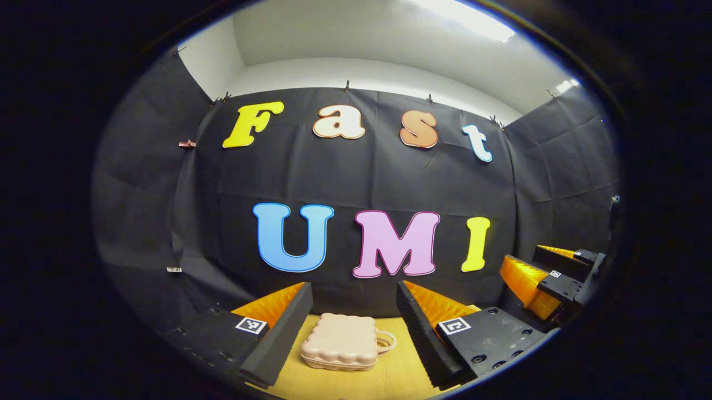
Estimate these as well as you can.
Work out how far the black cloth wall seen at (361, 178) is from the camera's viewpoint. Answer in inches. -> That's 29.4 in.
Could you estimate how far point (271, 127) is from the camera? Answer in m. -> I'd estimate 0.740 m.
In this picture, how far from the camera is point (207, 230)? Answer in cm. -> About 63.3 cm from the camera.
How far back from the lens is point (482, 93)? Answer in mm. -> Point (482, 93) sits about 1235 mm away.
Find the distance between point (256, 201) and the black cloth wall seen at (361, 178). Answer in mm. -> Just about 466 mm.
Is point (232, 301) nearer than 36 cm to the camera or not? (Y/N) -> N
